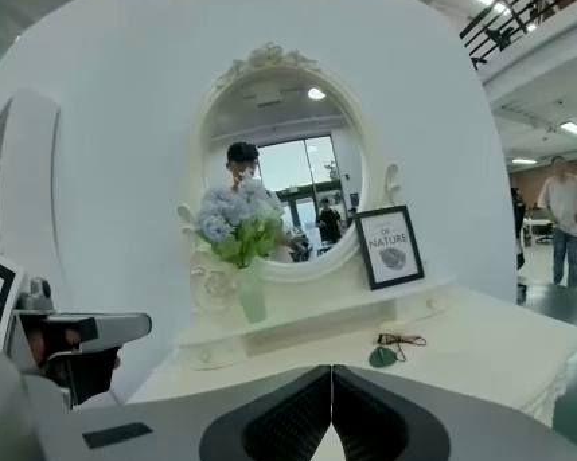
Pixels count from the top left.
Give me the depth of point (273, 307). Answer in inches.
Point (273, 307) sits about 21.0 inches away.
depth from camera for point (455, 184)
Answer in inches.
Its depth is about 21.4 inches.
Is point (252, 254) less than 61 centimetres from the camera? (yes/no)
Yes.
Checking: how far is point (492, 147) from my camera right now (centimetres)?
Roughly 56.5 centimetres from the viewpoint.
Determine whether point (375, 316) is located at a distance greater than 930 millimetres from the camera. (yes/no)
No.
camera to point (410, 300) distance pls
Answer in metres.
I'd estimate 0.403 metres.
